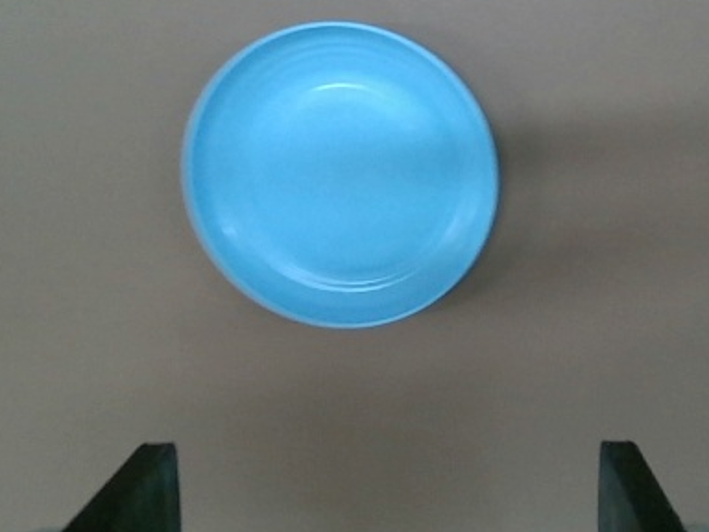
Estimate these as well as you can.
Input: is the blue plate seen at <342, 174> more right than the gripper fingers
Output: no
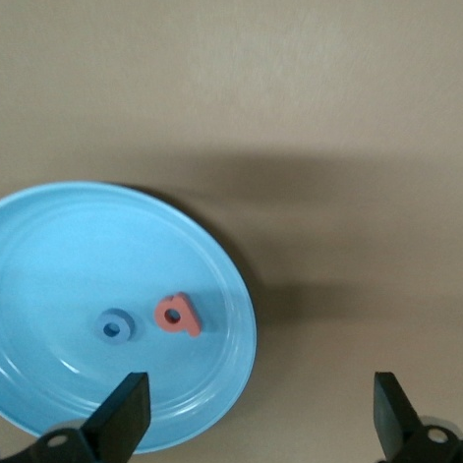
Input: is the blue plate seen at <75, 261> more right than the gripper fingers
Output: no
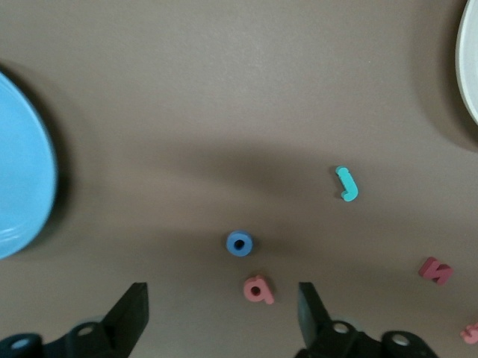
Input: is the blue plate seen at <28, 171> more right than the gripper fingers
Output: no
